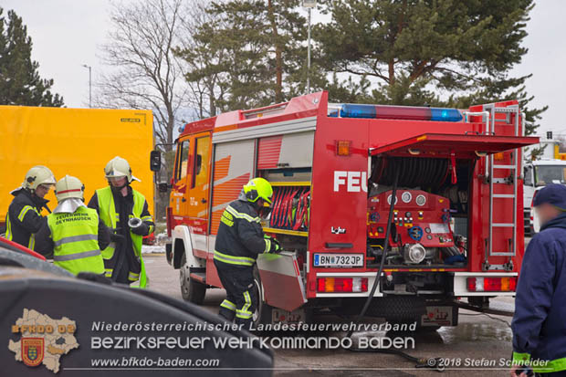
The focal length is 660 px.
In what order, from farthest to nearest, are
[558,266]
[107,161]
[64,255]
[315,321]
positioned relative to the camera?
[107,161]
[315,321]
[64,255]
[558,266]

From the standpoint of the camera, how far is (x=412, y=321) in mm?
7887

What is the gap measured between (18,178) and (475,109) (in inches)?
332

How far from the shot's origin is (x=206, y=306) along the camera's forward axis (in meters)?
10.2

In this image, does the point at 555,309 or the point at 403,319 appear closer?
the point at 555,309

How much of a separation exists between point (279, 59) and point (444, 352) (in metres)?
22.6

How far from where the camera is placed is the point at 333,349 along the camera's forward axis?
24.8ft

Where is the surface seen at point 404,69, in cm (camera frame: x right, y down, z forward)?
(423, -411, 2288)

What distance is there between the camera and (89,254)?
222 inches

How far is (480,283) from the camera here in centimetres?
712

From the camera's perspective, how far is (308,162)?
22.5ft

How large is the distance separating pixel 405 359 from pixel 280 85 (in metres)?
22.3

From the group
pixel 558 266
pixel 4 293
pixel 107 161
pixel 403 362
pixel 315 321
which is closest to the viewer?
pixel 4 293

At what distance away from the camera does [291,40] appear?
28516 mm

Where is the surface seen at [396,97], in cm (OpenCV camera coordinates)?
(347, -278, 2012)

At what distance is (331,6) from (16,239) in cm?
1904

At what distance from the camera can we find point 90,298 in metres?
1.91

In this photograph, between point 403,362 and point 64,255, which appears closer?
point 64,255

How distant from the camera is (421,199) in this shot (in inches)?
287

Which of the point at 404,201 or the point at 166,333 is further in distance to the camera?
the point at 404,201

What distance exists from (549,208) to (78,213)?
3.77 m

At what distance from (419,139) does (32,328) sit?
466 centimetres

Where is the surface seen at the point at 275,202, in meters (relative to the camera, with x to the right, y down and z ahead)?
(-0.09, 0.16, 7.81)
